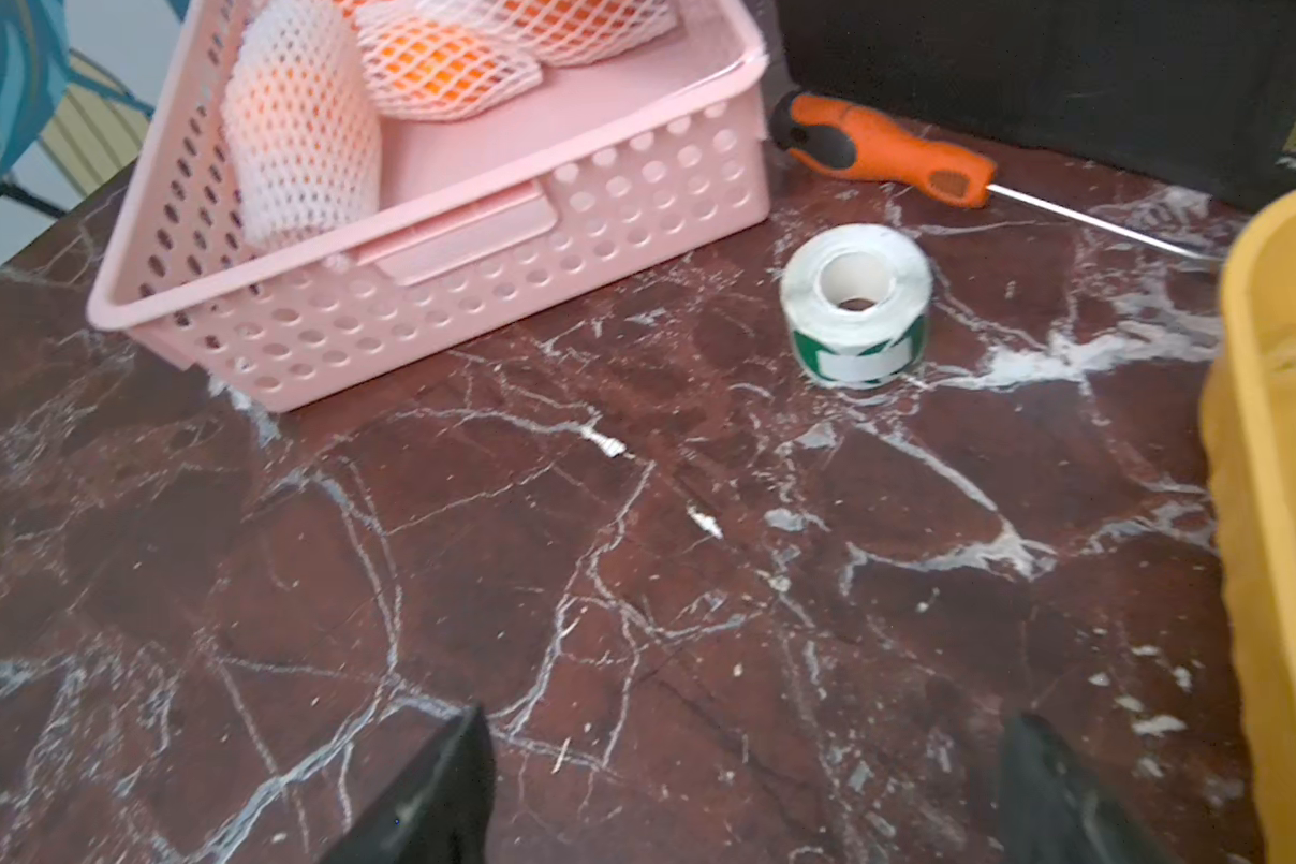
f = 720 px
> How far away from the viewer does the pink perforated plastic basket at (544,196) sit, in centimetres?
About 26.6 centimetres
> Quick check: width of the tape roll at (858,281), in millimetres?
About 51 millimetres
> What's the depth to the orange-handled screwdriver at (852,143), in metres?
About 0.310 metres
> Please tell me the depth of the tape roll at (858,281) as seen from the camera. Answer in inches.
About 10.8 inches
